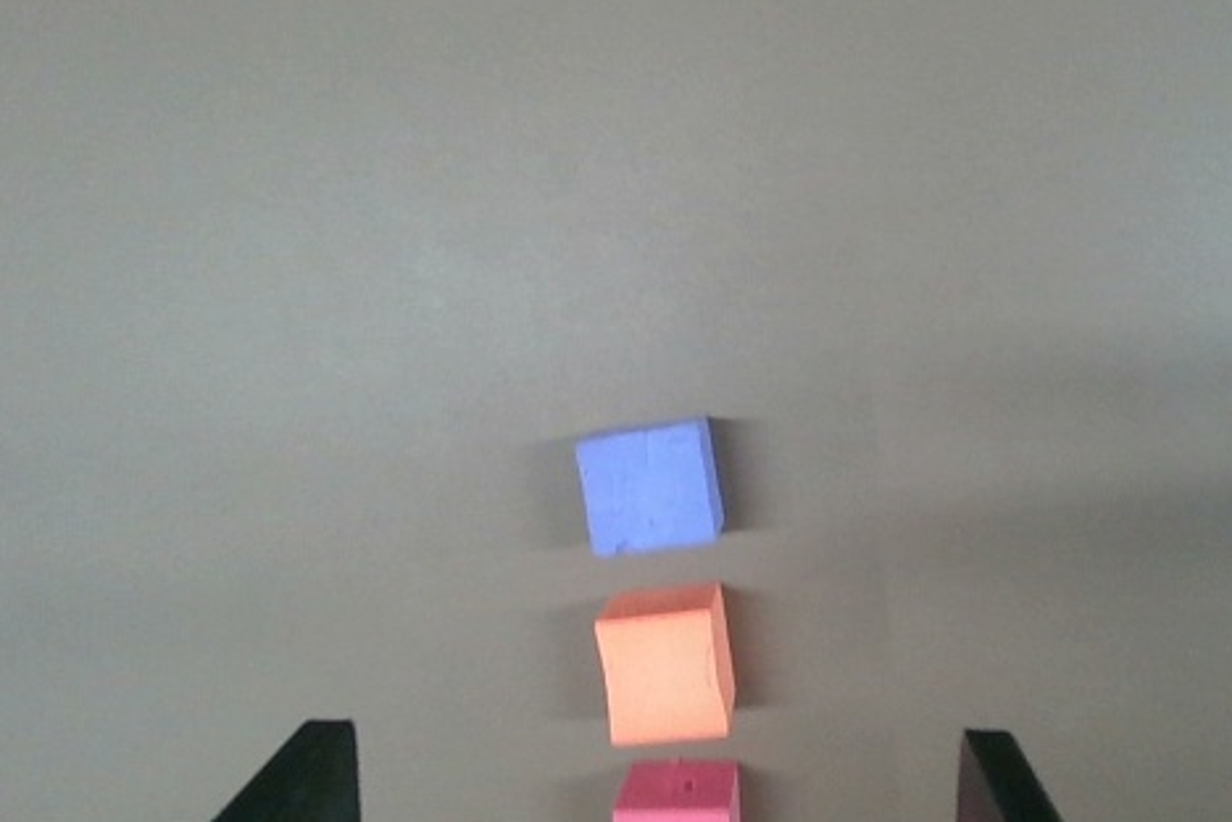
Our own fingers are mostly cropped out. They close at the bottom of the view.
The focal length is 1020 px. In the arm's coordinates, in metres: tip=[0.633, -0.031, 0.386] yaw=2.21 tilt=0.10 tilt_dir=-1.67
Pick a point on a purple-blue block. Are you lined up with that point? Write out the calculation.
Purple-blue block: pixel (648, 480)
Spot straight below the gripper: (759, 499)
Error right in the picture: about -0.052 m
Error up in the picture: about 0.016 m
Picture right, in the arm's axes = (cos(yaw), sin(yaw)) = (cos(2.21), sin(2.21)) = (-0.597, 0.803)
Picture up, in the arm's axes = (-sin(yaw), cos(yaw)) = (-0.803, -0.597)
Move = error right * picture right + error up * picture up = -0.052 * (-0.597, 0.803) + 0.016 * (-0.803, -0.597) = (0.018, -0.051) m
Goal = tip + move = (0.633, -0.031) + (0.018, -0.051) = (0.651, -0.082) m
Length of the move = sqrt(0.018^2 + (-0.051)^2) = 0.054 m
Lined up (within 0.02 m)? 0.054 >= 0.02, so no
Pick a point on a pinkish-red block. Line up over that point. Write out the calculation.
Pinkish-red block: pixel (677, 810)
Spot straight below the gripper: (759, 499)
Error right in the picture: about -0.041 m
Error up in the picture: about -0.151 m
Picture right, in the arm's axes = (cos(yaw), sin(yaw)) = (cos(2.21), sin(2.21)) = (-0.597, 0.803)
Picture up, in the arm's axes = (-sin(yaw), cos(yaw)) = (-0.803, -0.597)
Move = error right * picture right + error up * picture up = -0.041 * (-0.597, 0.803) + (-0.151) * (-0.803, -0.597) = (0.146, 0.057) m
Goal = tip + move = (0.633, -0.031) + (0.146, 0.057) = (0.779, 0.026) m
Length of the move = sqrt(0.146^2 + 0.057^2) = 0.157 m
Lined up before moving (within 0.02 m)? 0.157 >= 0.02, so no
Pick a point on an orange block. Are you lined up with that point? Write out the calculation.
Orange block: pixel (667, 654)
Spot straight below the gripper: (759, 499)
Error right in the picture: about -0.045 m
Error up in the picture: about -0.070 m
Picture right, in the arm's axes = (cos(yaw), sin(yaw)) = (cos(2.21), sin(2.21)) = (-0.597, 0.803)
Picture up, in the arm's axes = (-sin(yaw), cos(yaw)) = (-0.803, -0.597)
Move = error right * picture right + error up * picture up = -0.045 * (-0.597, 0.803) + (-0.070) * (-0.803, -0.597) = (0.083, 0.006) m
Goal = tip + move = (0.633, -0.031) + (0.083, 0.006) = (0.716, -0.025) m
Length of the move = sqrt(0.083^2 + 0.006^2) = 0.083 m
Lined up (within 0.02 m)? 0.083 >= 0.02, so no
